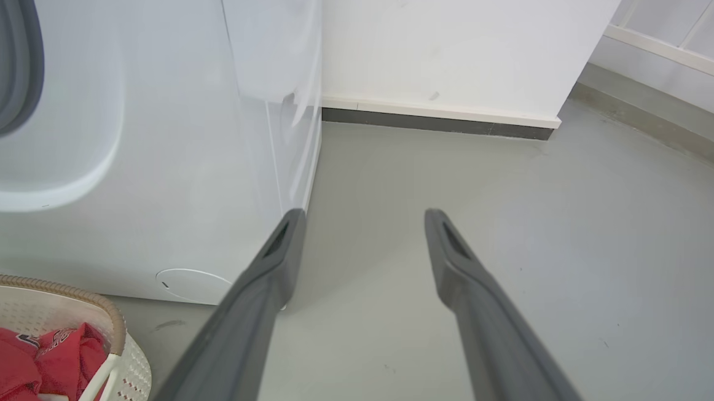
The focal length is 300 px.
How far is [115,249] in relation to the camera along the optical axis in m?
0.362

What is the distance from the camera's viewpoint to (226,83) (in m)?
0.207

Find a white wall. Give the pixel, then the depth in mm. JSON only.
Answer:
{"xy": [460, 44], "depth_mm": 746}

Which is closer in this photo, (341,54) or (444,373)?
(444,373)

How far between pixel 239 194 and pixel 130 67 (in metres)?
0.127

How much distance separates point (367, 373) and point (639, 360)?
0.465 metres

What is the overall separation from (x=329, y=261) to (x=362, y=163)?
308mm

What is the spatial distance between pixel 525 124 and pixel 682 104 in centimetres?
76.6

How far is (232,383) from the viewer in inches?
2.33

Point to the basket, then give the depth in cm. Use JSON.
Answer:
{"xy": [61, 287], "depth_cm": 34.5}

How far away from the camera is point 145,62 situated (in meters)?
0.196

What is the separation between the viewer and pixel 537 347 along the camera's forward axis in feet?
0.209

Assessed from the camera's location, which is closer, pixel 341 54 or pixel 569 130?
pixel 341 54

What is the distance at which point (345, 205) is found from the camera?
27.07 inches

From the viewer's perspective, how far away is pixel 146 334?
459 mm

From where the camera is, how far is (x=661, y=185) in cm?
82.1

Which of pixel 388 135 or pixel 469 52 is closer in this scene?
pixel 469 52

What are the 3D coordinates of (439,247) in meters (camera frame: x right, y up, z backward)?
(0.026, -0.015, -0.096)

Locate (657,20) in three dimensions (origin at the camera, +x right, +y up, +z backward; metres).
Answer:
(1.116, 0.670, -1.047)
